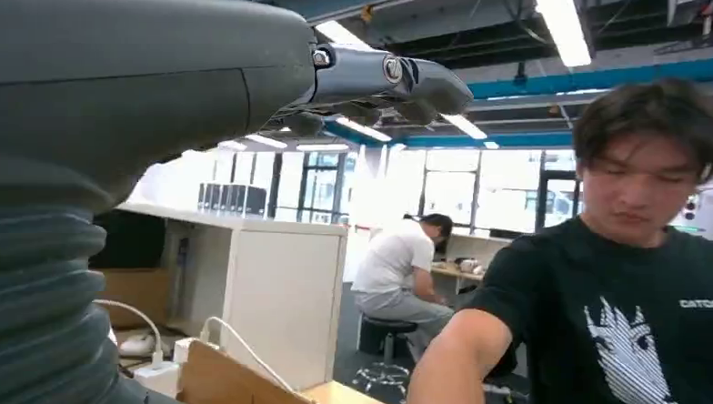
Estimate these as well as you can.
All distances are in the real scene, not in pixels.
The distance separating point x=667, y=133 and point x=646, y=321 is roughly 0.259 m.
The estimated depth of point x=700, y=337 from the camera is 0.520 m.
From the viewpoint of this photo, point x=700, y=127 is 0.479 m away.
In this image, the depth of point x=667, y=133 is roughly 0.486 m.
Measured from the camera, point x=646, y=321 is 0.536 m away.
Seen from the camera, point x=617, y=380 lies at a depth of 0.528 m.
